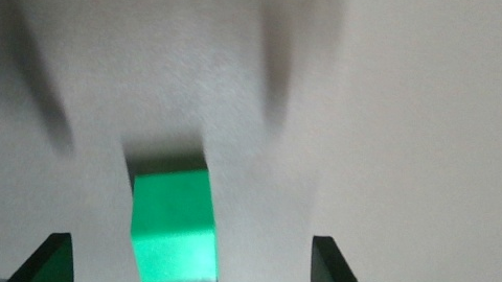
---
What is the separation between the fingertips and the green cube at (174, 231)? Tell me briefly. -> Estimated at 1.0 inches.
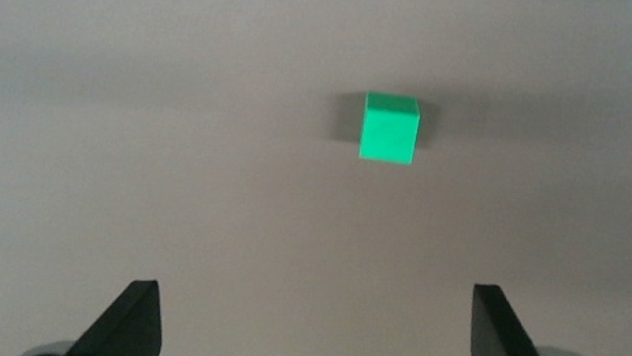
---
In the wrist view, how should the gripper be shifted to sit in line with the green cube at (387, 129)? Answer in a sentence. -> You'd go 1.3 inches to the right and 1.6 inches up.
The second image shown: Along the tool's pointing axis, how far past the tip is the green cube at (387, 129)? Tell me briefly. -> Around 6.8 inches to go.
